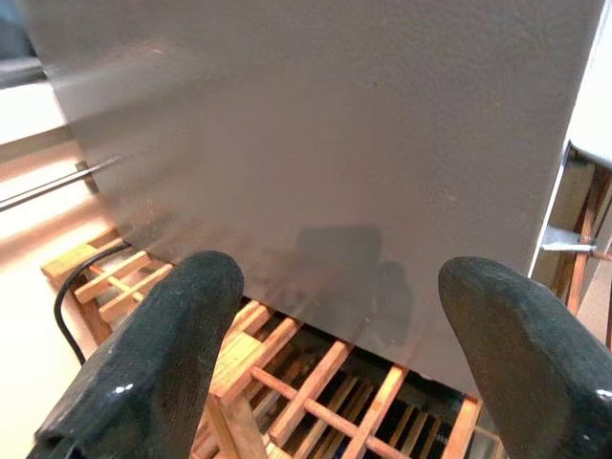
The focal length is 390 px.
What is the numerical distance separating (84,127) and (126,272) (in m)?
0.145

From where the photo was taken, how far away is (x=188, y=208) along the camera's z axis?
13.38 inches

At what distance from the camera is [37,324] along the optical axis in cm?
44.4

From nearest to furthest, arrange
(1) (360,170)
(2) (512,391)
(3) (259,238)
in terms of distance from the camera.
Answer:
(2) (512,391)
(1) (360,170)
(3) (259,238)

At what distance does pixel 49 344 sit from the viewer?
0.460 metres

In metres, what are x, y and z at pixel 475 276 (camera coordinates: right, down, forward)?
(0.038, 0.010, 0.087)

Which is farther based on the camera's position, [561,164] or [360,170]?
[360,170]

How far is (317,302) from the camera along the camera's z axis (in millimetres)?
296

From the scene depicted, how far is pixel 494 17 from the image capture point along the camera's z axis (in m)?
0.139

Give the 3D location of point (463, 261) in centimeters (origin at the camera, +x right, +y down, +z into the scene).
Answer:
(3.8, 0.7, 9.6)

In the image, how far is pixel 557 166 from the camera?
0.152 metres

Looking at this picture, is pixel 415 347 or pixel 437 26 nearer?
pixel 437 26

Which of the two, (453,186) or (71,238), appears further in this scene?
(71,238)

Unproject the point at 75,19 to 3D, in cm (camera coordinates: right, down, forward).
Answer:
(-17.1, -15.7, 28.8)

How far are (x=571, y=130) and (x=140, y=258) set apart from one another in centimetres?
39.0

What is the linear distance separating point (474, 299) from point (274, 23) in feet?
0.551

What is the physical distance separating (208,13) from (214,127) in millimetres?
68

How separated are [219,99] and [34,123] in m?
0.248

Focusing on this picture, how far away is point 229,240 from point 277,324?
0.082 metres

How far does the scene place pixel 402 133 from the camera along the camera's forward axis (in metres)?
0.182

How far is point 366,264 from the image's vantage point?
0.241 metres

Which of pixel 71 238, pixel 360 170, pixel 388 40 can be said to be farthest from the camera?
pixel 71 238

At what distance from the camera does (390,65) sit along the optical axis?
0.169 m
